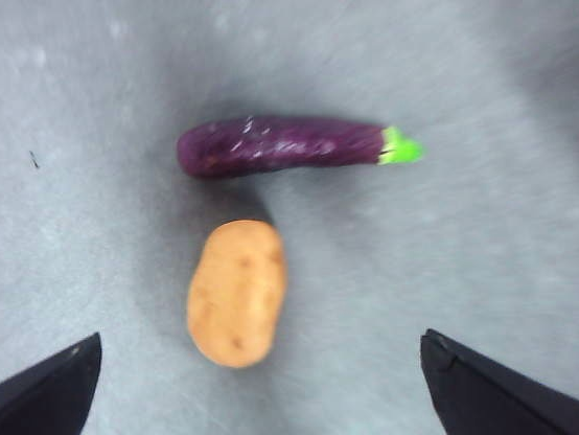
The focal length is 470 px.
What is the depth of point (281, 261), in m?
0.302
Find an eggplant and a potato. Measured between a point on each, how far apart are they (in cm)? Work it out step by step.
Eggplant: pixel (286, 144), depth: about 31.7 cm
Potato: pixel (236, 292), depth: about 28.1 cm
Difference across the image: about 10.1 cm
Depth difference = 31.7 - 28.1 = 3.6 cm
Total distance = sqrt(difference across the image^2 + depth difference^2) = sqrt(10.1^2 + 3.6^2) = 10.7 cm
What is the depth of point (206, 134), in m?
0.318
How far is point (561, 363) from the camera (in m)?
0.318
